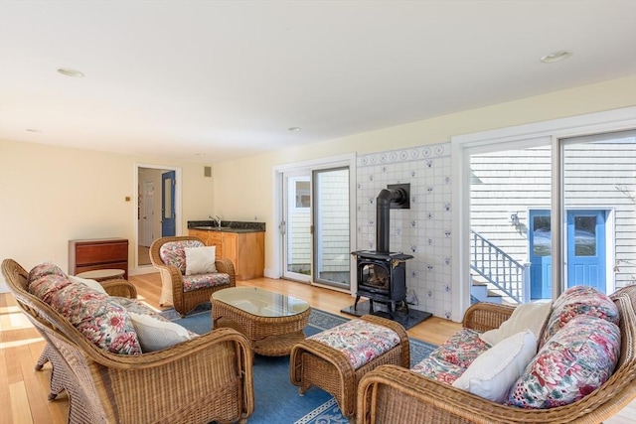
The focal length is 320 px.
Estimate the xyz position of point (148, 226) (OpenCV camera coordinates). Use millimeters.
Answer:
(-4429, 390, 8406)

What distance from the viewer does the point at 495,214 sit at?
343 cm

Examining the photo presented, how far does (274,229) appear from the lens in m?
5.64

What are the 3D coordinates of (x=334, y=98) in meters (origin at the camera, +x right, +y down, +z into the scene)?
(0.15, -1.06, 3.02)

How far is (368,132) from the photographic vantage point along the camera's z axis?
14.1 feet

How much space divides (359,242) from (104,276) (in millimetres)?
3225

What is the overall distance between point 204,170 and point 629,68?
6.55 m

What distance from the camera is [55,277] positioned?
176 cm

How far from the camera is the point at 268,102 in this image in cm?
310

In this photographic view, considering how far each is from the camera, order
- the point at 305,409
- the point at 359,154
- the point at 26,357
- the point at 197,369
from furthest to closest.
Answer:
the point at 359,154 → the point at 26,357 → the point at 305,409 → the point at 197,369

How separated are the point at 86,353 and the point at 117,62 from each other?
1.94 metres

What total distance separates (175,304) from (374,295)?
2210mm

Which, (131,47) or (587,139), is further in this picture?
(587,139)

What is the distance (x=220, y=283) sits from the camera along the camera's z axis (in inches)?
154

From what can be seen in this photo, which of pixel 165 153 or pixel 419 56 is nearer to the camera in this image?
pixel 419 56

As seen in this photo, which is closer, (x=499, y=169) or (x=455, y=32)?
(x=455, y=32)

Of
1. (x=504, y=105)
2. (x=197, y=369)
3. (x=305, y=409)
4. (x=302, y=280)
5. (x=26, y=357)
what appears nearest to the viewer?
(x=197, y=369)

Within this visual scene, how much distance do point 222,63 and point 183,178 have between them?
479 cm

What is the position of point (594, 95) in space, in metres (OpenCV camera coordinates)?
(2.31, -0.97, 2.68)

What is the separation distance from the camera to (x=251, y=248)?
5.69 meters

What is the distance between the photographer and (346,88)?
278 cm

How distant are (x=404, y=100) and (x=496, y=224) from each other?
64.6 inches

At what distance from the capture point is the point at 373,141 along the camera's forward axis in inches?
167
